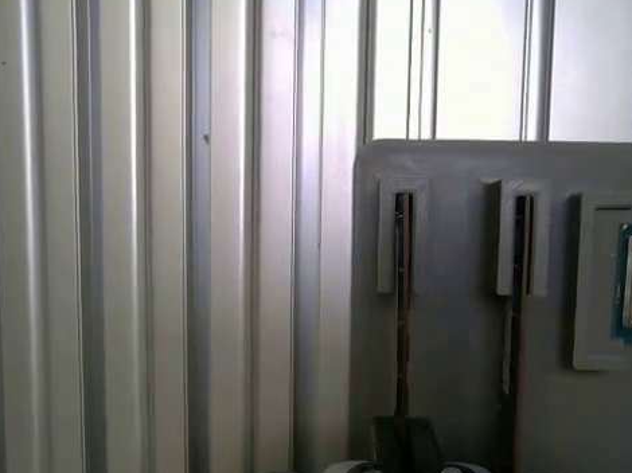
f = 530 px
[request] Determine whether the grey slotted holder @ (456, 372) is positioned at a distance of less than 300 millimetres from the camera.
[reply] yes
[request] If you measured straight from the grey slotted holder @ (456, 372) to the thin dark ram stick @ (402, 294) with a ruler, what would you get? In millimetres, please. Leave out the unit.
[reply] 34
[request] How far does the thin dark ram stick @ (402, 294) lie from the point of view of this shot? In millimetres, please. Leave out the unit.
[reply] 174
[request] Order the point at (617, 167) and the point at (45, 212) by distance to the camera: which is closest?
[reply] point at (617, 167)
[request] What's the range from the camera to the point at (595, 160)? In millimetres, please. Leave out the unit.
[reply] 169
